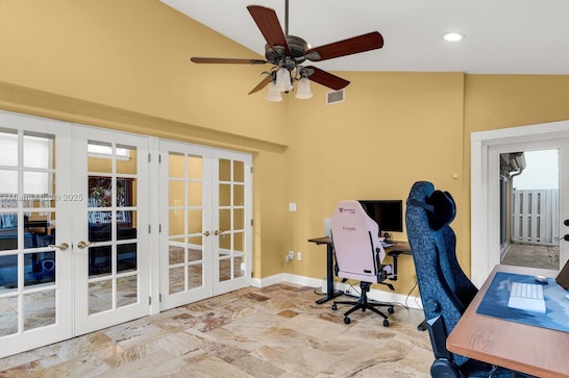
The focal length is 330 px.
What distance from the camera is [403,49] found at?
3469 mm

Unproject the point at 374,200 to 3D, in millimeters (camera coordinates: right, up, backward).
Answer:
(1183, -154, -4307)

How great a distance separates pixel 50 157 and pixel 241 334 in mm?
2447

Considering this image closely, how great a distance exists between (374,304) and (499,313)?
251 centimetres

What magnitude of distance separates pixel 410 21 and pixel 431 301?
2423 mm

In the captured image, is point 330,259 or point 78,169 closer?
point 78,169

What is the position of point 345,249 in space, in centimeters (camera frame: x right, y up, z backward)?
(68, -68, -363)

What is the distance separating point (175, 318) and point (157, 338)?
20.5 inches

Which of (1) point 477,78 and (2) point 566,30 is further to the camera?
(1) point 477,78

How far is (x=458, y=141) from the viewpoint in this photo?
3873 mm

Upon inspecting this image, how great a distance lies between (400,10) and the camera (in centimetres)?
274

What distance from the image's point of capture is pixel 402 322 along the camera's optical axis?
3540 millimetres

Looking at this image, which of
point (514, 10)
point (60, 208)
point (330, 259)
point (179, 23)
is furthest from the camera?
point (330, 259)

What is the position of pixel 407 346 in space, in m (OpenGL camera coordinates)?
(1.13, -1.45, -2.97)

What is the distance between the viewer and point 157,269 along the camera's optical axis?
374 cm

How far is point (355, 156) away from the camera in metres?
4.60

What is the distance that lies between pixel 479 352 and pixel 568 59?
318 centimetres

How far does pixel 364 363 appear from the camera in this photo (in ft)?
8.67

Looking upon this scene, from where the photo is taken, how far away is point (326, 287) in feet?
14.7

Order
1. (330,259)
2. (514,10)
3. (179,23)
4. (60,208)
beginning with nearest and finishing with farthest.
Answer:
(514,10) → (60,208) → (179,23) → (330,259)

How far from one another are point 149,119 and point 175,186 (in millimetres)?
865

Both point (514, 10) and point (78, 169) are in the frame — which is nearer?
point (514, 10)

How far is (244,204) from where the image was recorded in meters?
4.90
